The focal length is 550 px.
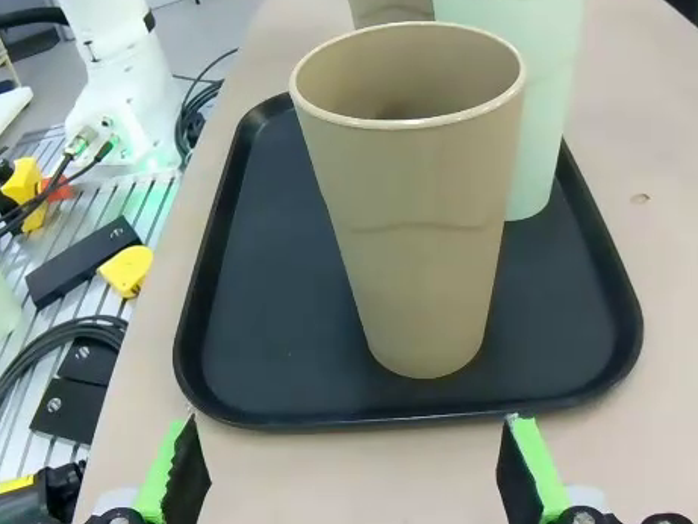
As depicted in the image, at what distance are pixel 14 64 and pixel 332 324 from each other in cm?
455.9

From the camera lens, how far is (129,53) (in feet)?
2.138

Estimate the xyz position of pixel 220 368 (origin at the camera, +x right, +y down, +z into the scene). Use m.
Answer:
(-0.072, 0.059, 0.298)

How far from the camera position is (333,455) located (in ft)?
0.847

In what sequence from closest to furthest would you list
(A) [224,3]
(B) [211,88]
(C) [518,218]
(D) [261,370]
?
1. (D) [261,370]
2. (C) [518,218]
3. (B) [211,88]
4. (A) [224,3]

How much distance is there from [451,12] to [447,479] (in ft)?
0.758

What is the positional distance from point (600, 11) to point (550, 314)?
1.700 ft

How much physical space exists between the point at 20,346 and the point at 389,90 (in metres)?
0.514

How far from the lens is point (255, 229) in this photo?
0.380 m

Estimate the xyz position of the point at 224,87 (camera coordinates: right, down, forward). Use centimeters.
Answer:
(-13.3, -18.8, 56.1)

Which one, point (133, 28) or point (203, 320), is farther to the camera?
point (133, 28)

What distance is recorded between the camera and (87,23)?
0.601m

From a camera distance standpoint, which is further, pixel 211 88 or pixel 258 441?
pixel 211 88

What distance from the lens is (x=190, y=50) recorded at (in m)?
2.898

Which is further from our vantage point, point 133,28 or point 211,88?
point 211,88

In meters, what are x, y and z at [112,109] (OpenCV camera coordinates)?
(-0.322, -0.210, 0.685)

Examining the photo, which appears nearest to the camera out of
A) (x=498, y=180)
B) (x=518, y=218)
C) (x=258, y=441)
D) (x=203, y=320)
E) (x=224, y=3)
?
(x=498, y=180)

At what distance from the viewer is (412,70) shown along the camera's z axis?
0.758 feet

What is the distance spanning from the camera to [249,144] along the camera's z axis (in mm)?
458

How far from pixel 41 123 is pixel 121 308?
2.701 m

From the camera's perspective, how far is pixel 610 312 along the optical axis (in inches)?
11.31

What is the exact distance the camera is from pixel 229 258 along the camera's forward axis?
1.193ft

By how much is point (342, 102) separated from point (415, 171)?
7.1 cm
